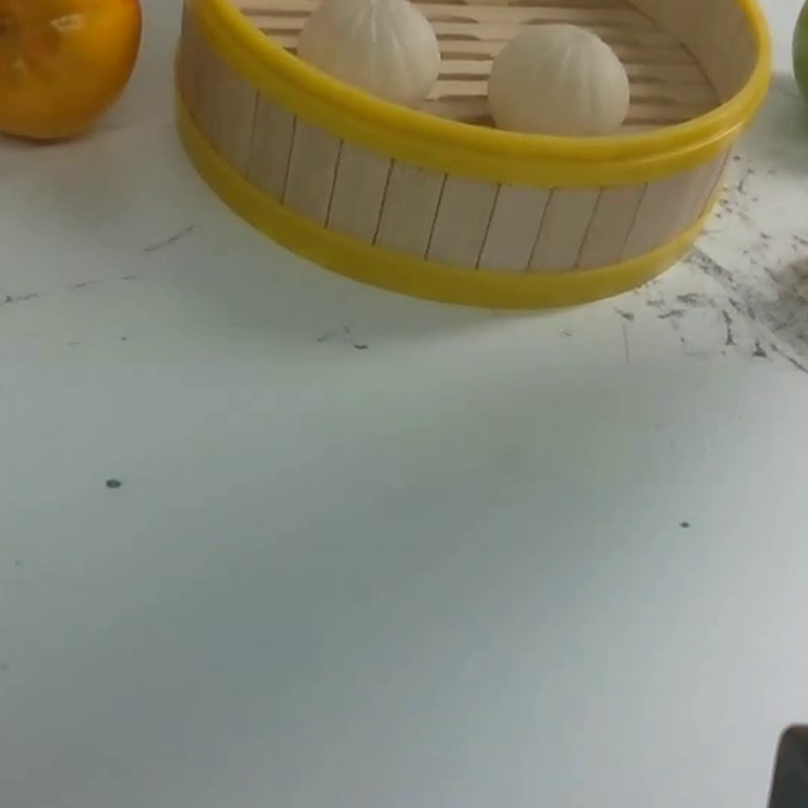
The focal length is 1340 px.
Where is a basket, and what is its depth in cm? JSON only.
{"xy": [469, 214], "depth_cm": 45.0}
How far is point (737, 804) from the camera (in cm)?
35.5
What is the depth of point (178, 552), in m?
0.38
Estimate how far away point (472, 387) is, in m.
0.45
